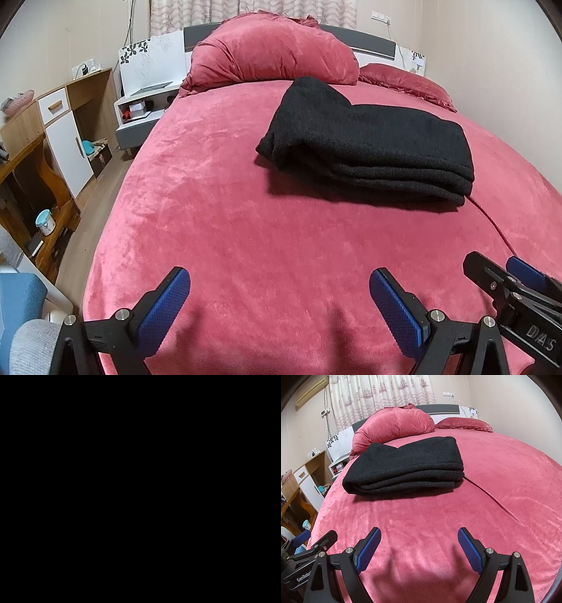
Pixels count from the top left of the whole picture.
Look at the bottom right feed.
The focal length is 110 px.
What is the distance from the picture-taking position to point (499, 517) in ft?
0.527

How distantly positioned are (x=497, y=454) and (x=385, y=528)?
47.4 centimetres

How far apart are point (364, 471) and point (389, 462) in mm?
64

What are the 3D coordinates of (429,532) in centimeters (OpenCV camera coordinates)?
(1.5, 5.6, 17.4)

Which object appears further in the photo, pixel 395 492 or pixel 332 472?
pixel 332 472

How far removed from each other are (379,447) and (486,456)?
0.380 metres

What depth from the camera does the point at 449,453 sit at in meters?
0.219

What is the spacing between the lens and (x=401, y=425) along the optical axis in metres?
0.779

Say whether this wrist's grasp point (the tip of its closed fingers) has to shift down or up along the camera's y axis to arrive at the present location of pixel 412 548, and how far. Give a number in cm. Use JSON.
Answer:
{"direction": "down", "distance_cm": 4.2}

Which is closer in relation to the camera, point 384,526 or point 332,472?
point 384,526

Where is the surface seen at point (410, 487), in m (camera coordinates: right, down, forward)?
(-0.022, -0.022, 0.219)

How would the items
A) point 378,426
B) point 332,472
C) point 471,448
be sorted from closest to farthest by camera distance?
point 471,448 < point 378,426 < point 332,472

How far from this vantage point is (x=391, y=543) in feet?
0.552

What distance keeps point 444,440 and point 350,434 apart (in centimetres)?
168.8

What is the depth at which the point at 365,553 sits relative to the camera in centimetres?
7.4

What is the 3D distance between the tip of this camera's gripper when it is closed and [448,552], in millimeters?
60

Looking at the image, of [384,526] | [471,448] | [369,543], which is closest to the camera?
[369,543]

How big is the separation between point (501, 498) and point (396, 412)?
1104 millimetres

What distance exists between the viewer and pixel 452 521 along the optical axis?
0.179 m

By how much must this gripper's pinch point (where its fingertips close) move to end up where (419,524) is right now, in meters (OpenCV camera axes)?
(-0.003, 0.009, 0.058)

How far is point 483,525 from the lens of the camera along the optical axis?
0.522ft

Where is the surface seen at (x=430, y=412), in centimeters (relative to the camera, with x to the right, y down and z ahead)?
(15.0, -136.9, 132.6)

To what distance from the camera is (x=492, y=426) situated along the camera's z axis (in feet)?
4.501

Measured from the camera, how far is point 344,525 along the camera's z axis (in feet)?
0.683

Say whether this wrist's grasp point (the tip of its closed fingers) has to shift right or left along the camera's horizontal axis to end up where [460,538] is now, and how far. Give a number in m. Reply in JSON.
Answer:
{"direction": "right", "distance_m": 0.043}

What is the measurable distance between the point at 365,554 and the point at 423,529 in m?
0.118

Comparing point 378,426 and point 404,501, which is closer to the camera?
point 404,501
